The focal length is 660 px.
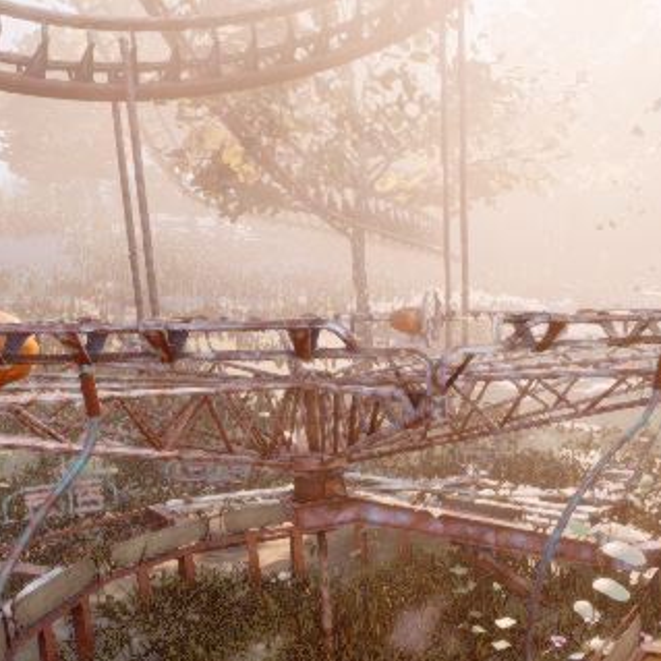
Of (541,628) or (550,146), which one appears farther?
(550,146)

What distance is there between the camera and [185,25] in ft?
52.5

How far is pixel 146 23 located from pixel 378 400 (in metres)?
14.0

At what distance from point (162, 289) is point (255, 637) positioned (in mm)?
41009

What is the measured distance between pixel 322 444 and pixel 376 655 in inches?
106

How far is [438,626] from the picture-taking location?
7.97m

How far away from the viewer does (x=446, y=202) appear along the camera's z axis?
1933 cm

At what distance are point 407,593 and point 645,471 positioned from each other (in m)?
8.39

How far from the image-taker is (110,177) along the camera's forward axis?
68110mm

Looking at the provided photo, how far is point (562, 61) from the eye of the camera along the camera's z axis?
58044 millimetres

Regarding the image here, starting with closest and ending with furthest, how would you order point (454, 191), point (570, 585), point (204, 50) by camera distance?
point (570, 585), point (204, 50), point (454, 191)

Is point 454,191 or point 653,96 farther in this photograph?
point 653,96

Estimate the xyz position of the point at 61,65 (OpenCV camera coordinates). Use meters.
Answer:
(-5.44, -5.36, 16.99)

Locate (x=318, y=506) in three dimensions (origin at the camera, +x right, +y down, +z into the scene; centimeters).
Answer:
(-12, 195, 721)

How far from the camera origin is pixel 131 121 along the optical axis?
1559 cm

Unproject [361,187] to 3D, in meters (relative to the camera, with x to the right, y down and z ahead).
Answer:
(1.64, -5.85, 30.52)

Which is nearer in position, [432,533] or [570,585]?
[432,533]

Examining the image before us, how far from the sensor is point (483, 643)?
694cm

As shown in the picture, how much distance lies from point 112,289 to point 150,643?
36939 mm

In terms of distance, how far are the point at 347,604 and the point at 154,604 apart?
2.80 m

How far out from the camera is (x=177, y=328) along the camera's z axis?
8.24 feet

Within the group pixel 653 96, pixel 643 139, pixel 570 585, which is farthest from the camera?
pixel 643 139

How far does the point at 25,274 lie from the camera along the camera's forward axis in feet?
145
